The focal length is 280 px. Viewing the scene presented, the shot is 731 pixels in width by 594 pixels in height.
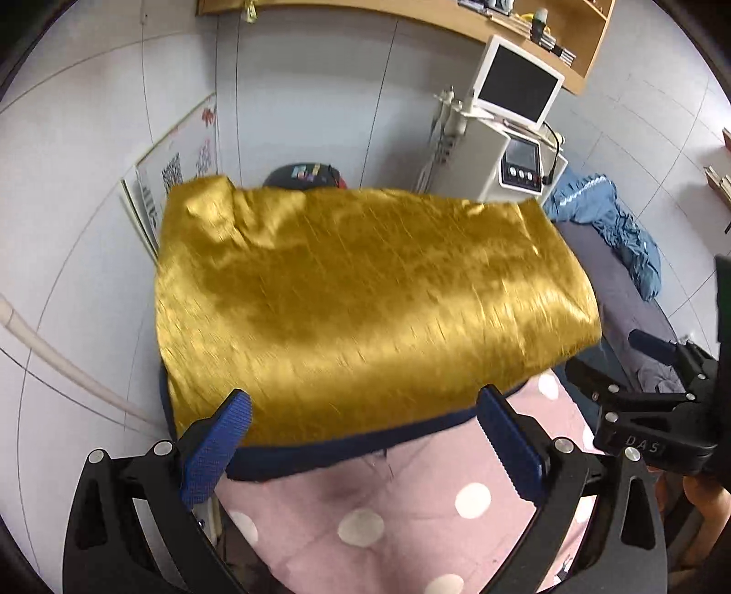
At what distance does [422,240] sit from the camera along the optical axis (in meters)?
0.225

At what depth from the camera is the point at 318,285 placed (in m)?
0.176

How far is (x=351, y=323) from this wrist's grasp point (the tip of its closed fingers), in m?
0.044

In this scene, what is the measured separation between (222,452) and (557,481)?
104 millimetres

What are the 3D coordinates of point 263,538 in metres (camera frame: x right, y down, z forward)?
(-0.121, 0.274, 0.230)

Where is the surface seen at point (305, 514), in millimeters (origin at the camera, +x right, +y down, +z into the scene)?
(-71, 247, 261)

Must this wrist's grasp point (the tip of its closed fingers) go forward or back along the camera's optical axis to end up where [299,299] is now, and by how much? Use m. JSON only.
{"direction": "forward", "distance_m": 0.036}

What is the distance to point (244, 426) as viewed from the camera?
3.91 inches

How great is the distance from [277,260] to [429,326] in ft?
0.364

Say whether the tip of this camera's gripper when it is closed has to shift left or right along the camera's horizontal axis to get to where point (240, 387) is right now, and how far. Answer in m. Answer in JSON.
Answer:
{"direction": "left", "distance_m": 0.067}

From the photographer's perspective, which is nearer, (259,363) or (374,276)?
(259,363)

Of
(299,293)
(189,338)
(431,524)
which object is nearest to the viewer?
(189,338)

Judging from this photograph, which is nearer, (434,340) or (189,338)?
(189,338)

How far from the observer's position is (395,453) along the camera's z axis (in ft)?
1.078

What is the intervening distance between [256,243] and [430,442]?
0.327m

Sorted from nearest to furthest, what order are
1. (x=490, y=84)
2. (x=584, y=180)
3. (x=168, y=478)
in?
(x=168, y=478)
(x=490, y=84)
(x=584, y=180)

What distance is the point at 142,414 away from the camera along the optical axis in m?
0.420

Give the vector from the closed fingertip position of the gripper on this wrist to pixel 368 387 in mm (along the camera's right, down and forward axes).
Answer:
(2, 13, 28)

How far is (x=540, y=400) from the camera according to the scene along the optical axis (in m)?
0.413

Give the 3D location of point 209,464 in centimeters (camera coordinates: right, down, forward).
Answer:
(-5.0, 5.1, 6.9)

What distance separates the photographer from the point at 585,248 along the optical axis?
0.859m

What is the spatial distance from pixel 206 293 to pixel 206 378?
0.049m

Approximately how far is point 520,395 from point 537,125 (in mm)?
935

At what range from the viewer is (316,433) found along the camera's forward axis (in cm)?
15.1

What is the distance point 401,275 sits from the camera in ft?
0.644

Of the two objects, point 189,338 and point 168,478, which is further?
point 189,338

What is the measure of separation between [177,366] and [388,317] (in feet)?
0.435
